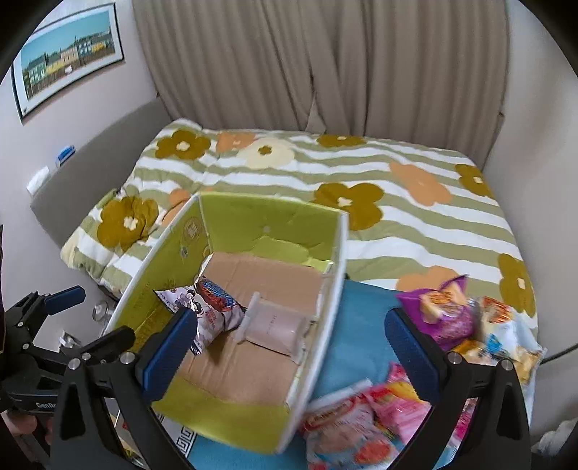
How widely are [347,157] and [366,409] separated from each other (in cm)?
94.7

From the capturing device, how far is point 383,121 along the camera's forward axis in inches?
42.46

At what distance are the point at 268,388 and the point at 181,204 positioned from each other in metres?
0.780

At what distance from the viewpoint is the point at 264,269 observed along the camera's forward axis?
0.389 m

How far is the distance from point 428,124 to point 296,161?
2.974 ft

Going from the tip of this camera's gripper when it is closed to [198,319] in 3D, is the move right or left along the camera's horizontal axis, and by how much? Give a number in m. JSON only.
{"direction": "left", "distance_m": 0.118}

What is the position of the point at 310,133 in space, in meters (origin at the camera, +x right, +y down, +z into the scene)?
(0.124, -0.665, 1.189)

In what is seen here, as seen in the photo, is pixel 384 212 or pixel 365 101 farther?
pixel 365 101

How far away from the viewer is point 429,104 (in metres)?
0.905

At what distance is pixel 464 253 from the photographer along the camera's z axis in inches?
22.16

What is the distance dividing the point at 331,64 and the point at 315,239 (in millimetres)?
1070

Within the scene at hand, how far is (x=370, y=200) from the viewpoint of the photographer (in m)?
0.701

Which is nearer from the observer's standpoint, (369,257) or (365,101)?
(369,257)

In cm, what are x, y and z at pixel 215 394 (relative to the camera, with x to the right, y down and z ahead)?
(-10.8, 21.4, 25.6)

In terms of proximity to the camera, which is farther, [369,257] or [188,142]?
[188,142]

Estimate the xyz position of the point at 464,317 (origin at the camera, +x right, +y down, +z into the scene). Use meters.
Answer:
(0.243, 0.100, 0.226)

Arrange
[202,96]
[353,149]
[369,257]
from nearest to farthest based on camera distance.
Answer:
[369,257]
[353,149]
[202,96]

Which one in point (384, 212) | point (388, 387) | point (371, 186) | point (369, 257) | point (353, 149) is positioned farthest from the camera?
point (353, 149)

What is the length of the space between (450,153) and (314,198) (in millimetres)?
914

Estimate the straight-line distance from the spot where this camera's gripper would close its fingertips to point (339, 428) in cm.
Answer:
18.4

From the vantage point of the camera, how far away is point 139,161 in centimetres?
88.6

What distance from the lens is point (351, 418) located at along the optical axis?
0.189 metres

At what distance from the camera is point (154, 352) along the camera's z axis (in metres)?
0.066

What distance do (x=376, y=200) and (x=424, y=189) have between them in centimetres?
26.8

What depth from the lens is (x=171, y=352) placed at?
0.074 m

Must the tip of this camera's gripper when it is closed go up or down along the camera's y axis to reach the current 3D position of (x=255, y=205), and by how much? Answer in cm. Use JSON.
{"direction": "up", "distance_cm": 10.1}

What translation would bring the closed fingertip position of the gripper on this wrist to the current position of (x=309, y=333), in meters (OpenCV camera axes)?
(0.026, 0.084, 0.162)
